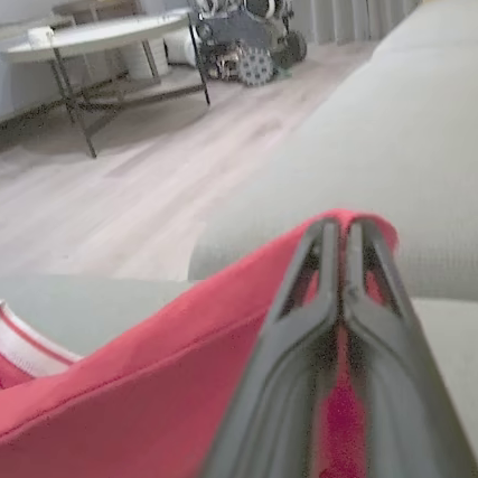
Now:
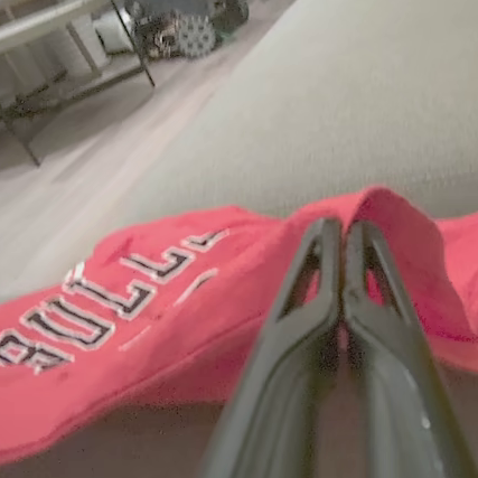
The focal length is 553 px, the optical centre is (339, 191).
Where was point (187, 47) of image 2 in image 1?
[245, 75]
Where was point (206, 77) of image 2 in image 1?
[258, 107]
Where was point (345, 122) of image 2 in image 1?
[392, 197]
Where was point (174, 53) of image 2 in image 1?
[231, 77]
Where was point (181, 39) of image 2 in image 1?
[242, 67]
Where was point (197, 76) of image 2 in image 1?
[250, 104]
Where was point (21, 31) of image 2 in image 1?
[108, 37]
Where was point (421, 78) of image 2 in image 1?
[457, 174]
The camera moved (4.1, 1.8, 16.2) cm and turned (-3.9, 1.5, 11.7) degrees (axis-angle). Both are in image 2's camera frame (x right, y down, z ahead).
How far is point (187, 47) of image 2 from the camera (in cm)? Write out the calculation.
Match in image 1: (245, 75)
Lens distortion: small
With the camera's turn undone = (245, 75) rotated by (3.9, -1.5, -11.7) degrees = (203, 58)
Disparity in x = 203 - 187 = 16 px
Pixels from centre = 203 - 339 = -136 px
Depth = (focal length × move right - pixels from centre × move ahead) / disparity = (553 × 4.1 - (-136) × 16.2) / 16 = (2267.3 - (-2203.2)) / 16 = 4470.5 / 16 = 279.4 cm
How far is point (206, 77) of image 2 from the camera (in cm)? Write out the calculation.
Match in image 1: (258, 107)
Lens distortion: small
With the camera's turn undone = (258, 107) rotated by (3.9, -1.5, -11.7) degrees = (223, 88)
Disparity in x = 223 - 206 = 17 px
Pixels from centre = 223 - 339 = -116 px
Depth = (focal length × move right - pixels from centre × move ahead) / disparity = (553 × 4.1 - (-116) × 16.2) / 17 = (2267.3 - (-1879.2)) / 17 = 4146.5 / 17 = 243.9 cm
